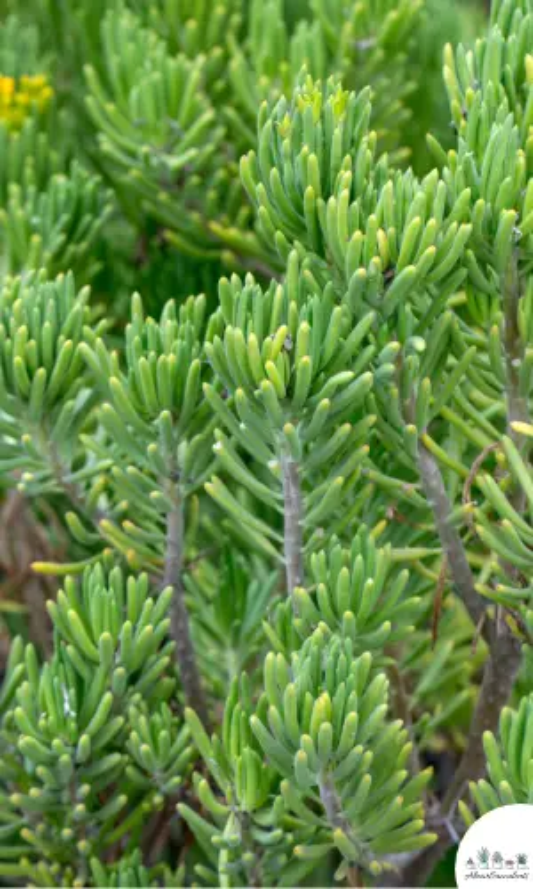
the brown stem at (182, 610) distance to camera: 744 mm
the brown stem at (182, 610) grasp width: 6 mm
